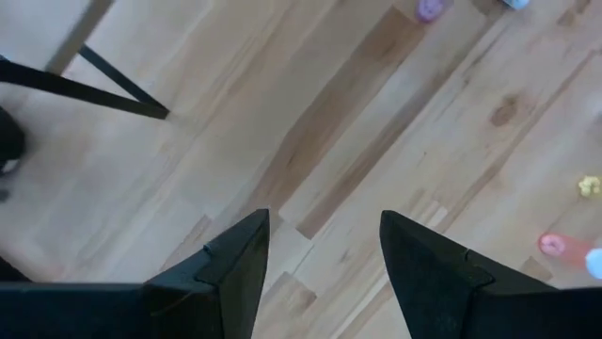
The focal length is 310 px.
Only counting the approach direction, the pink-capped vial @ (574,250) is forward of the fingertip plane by 165 millimetres.
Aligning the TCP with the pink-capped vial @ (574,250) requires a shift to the right.
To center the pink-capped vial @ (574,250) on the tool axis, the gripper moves 265 millimetres to the right and 125 millimetres down.
